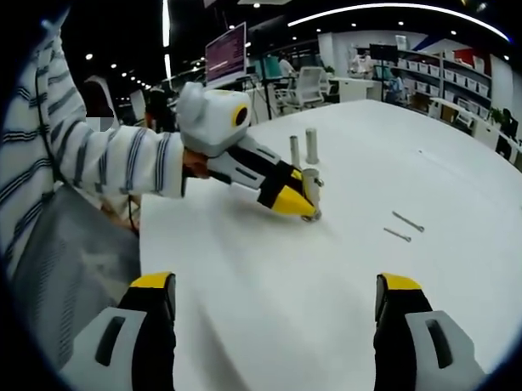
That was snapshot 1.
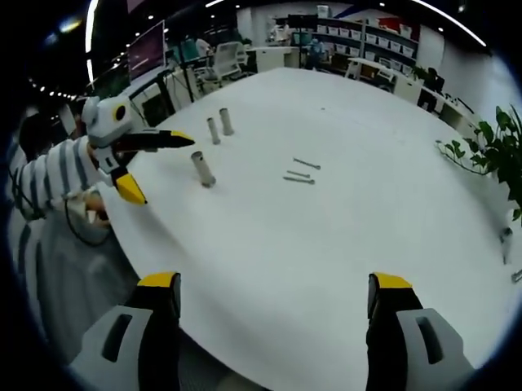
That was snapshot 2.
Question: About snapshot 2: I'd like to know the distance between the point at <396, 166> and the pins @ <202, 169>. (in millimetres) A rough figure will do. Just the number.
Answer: 382

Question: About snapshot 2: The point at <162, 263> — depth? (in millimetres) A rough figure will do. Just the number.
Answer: 206

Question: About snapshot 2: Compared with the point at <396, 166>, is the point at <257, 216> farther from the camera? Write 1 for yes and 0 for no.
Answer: 0

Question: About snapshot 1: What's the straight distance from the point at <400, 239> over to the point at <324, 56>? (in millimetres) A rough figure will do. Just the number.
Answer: 6255

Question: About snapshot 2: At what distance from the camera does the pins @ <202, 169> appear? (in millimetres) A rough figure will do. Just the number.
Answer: 255

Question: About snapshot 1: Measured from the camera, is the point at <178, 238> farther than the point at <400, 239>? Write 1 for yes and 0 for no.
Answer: 1

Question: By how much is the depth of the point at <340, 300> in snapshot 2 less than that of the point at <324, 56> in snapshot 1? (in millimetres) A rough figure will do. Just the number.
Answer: 3991

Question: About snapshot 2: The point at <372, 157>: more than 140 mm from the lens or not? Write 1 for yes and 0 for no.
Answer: 1

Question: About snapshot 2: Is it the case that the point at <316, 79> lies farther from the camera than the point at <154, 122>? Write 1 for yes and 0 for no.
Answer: 0

